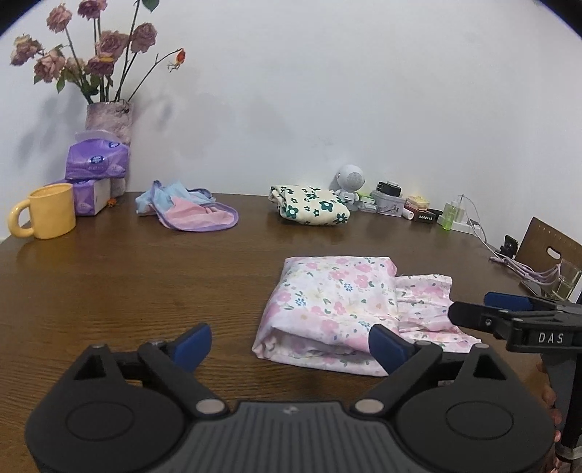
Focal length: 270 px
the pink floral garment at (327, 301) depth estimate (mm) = 241
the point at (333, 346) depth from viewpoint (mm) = 208
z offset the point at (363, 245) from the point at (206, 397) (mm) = 451
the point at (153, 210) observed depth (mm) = 459
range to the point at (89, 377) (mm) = 69
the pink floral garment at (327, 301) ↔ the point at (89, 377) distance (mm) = 201
